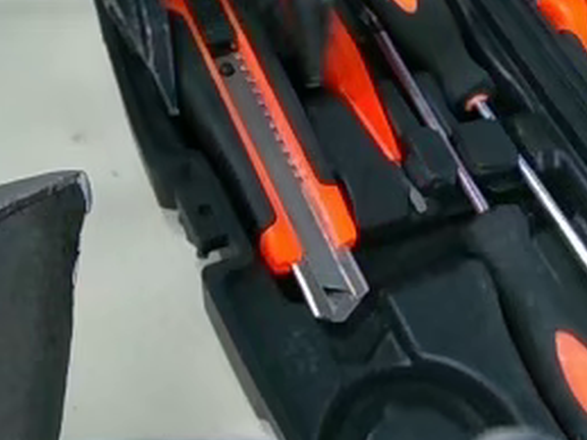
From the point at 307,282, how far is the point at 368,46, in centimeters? 10.5 centimeters
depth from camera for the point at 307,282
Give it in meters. 0.257 meters
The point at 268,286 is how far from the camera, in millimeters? 259 millimeters
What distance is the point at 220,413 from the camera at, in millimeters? 257 millimeters
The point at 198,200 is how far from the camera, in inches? 10.7 inches
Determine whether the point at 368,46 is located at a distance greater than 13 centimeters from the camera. Yep
